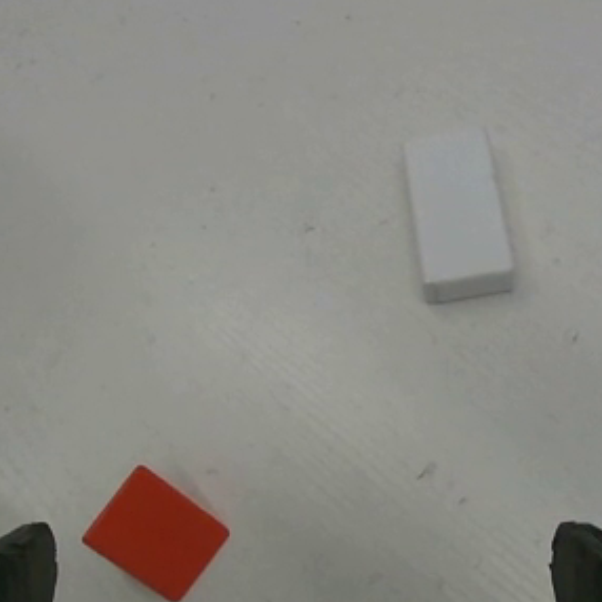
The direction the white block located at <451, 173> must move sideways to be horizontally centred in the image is left.
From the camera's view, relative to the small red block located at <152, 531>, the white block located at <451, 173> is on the right.
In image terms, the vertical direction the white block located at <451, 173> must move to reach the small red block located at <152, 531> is down.
